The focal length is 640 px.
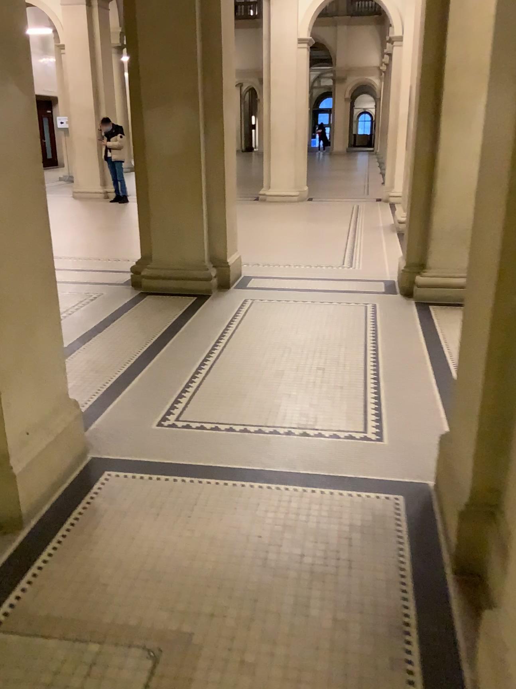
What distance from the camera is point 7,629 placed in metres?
2.02

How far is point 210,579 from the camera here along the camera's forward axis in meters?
2.23

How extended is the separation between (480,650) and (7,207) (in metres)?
2.12

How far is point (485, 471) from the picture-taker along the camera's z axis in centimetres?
213

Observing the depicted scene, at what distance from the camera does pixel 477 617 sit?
2012 millimetres

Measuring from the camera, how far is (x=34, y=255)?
253cm

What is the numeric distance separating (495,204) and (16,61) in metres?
1.76

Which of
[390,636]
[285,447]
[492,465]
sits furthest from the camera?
[285,447]

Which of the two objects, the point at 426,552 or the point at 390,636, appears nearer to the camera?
the point at 390,636

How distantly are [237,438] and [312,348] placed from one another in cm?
142

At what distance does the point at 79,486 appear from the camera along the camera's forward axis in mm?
2837

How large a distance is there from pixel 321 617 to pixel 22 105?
2090mm

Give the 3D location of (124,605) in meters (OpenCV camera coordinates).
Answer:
(-0.45, 0.87, 2.11)

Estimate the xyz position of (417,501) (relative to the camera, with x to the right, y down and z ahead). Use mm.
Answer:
(678, 666, 2695)

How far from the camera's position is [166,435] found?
332cm

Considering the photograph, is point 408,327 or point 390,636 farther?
point 408,327

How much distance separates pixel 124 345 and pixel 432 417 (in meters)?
2.26

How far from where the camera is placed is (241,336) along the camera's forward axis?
4782mm

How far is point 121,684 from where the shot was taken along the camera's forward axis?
5.93ft

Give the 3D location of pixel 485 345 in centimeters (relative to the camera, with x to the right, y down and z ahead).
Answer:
(74, 0, 205)

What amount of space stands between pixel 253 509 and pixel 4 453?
39.9 inches

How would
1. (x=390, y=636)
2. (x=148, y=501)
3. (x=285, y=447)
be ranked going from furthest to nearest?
(x=285, y=447) > (x=148, y=501) > (x=390, y=636)
